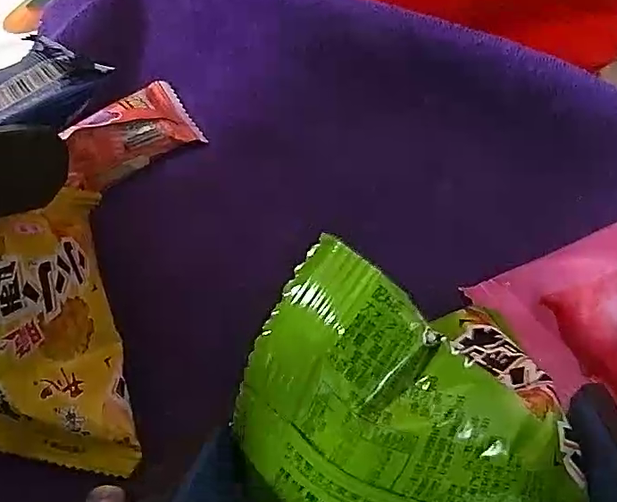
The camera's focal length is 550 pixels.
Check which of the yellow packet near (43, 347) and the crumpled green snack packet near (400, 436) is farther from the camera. the yellow packet
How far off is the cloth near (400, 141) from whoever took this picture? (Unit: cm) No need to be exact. 18 centimeters
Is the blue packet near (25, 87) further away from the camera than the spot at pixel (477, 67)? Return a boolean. false
